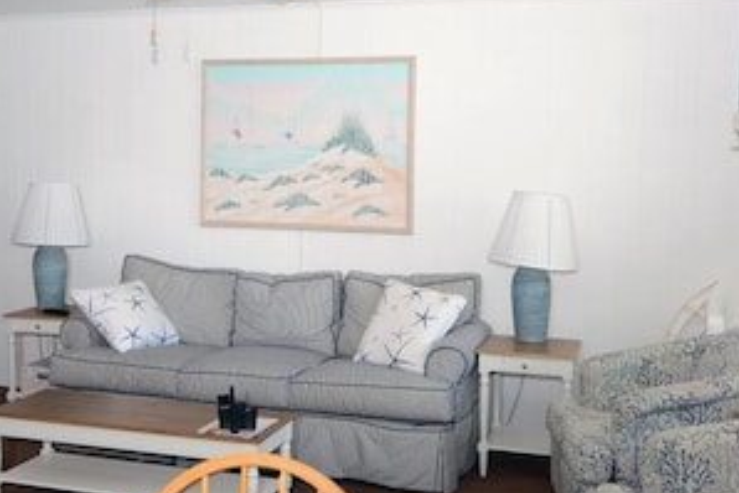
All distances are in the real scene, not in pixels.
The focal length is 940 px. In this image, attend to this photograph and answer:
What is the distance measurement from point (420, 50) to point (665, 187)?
1466mm

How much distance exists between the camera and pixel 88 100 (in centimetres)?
566

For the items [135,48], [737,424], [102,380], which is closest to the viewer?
[737,424]

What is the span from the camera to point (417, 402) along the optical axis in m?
4.13

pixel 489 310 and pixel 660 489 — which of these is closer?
pixel 660 489

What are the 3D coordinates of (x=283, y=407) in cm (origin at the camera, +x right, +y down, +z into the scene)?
(-40, 74, 434)

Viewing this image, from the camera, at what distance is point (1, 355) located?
5940 mm

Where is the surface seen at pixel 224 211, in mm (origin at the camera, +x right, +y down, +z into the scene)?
(-850, -205, 5444)

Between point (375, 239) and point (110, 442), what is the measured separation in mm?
2043

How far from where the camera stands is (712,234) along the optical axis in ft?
15.5

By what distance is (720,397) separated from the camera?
3.14 metres

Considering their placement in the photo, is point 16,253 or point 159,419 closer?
point 159,419

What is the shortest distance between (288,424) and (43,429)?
0.98m

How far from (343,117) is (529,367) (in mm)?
1742

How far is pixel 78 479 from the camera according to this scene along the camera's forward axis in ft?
12.5

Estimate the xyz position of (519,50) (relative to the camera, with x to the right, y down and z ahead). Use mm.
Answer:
(786, -1031, 4915)

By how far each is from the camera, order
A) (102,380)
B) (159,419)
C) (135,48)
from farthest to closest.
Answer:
1. (135,48)
2. (102,380)
3. (159,419)

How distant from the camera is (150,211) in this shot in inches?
221

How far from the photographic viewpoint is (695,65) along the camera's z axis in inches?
185

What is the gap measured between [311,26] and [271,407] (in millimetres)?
2171

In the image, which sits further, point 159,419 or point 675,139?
point 675,139

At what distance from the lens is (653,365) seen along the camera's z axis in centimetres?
382

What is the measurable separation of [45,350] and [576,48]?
3581mm
